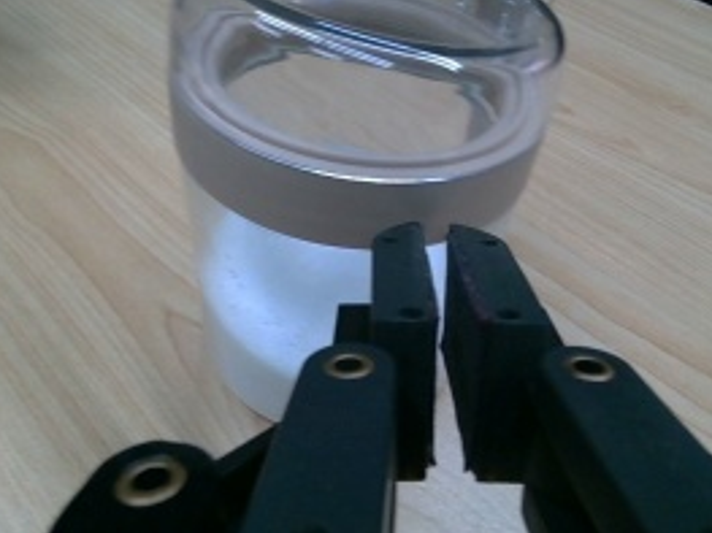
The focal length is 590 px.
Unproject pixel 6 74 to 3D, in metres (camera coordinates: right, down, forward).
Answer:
(-0.156, -0.086, 0.268)

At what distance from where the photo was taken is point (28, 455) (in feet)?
0.50

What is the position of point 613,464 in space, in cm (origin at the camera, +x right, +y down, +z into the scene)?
(2.4, 1.9, 5.4)

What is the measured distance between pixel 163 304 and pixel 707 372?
0.590 feet

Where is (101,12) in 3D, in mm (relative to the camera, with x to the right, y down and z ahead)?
(-136, -136, 318)

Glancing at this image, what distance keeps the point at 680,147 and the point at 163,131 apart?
24.6 cm

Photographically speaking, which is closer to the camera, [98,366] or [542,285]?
[98,366]

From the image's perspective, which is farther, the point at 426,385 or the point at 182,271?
the point at 182,271

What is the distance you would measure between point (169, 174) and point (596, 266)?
16.9cm

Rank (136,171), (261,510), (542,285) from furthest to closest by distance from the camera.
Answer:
(136,171) > (542,285) > (261,510)

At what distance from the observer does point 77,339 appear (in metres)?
0.18

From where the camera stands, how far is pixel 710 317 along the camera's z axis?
8.16 inches

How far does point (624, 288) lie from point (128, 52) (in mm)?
252

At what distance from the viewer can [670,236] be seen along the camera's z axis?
236 millimetres

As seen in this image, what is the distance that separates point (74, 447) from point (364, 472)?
128mm

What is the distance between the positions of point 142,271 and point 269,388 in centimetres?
7.0

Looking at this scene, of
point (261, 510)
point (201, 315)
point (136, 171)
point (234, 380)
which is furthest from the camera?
point (136, 171)

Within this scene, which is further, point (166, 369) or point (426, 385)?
point (166, 369)

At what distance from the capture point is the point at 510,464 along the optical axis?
0.08m

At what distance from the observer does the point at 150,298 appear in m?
0.19

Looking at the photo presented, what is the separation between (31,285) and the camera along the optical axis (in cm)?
19.0

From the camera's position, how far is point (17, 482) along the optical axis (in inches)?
5.85

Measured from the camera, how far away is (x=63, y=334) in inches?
7.04
